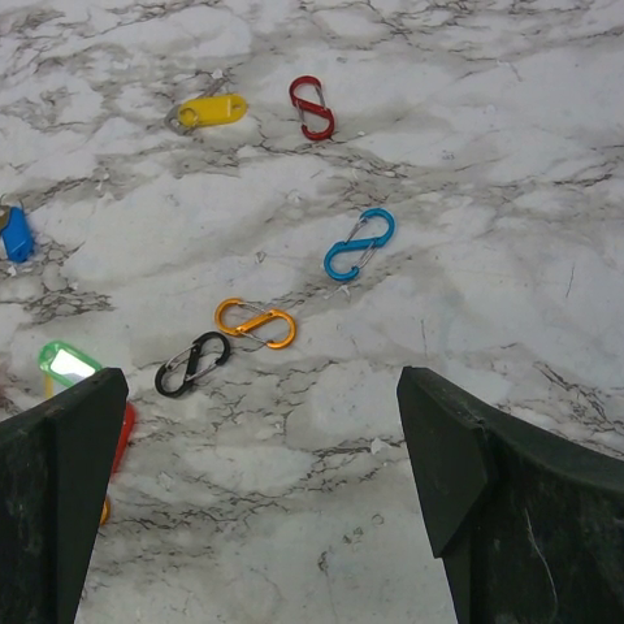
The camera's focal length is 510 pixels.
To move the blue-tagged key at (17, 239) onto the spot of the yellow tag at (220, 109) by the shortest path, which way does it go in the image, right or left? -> right
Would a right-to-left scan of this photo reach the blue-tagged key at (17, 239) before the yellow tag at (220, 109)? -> no
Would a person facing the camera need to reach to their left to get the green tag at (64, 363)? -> no
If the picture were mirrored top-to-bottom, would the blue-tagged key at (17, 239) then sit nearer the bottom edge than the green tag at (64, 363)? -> yes
